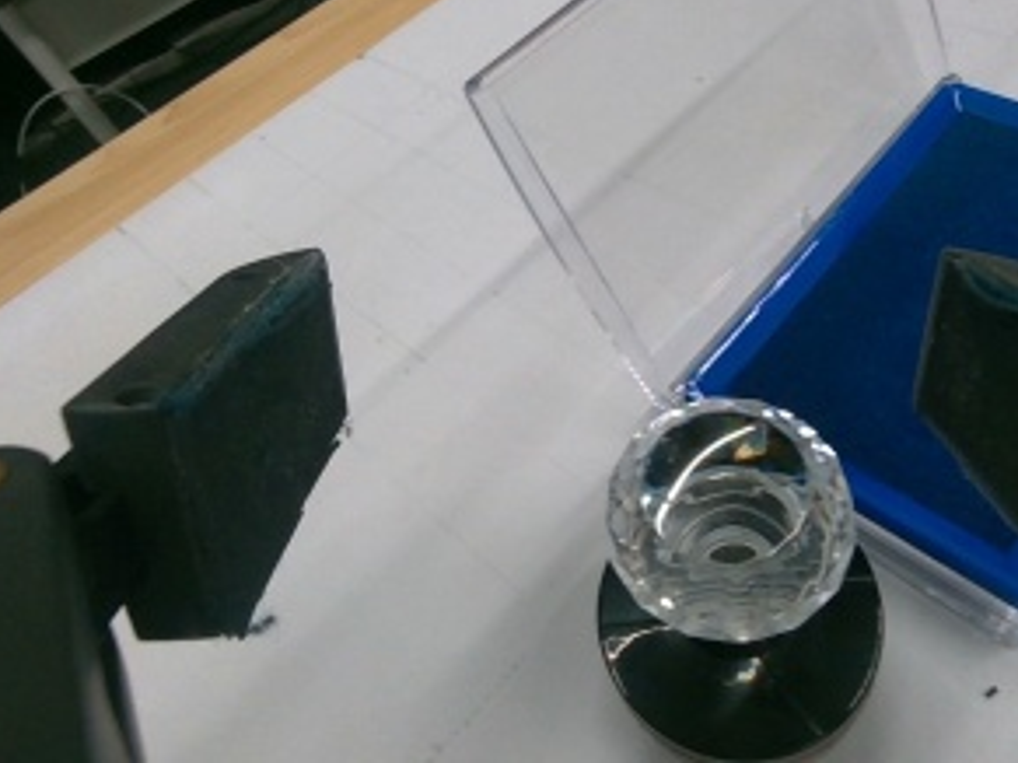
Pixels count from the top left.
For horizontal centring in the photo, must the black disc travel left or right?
Left
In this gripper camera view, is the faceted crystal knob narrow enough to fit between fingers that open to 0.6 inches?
No
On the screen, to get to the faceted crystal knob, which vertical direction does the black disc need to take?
Up
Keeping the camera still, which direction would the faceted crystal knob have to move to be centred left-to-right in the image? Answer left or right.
Left
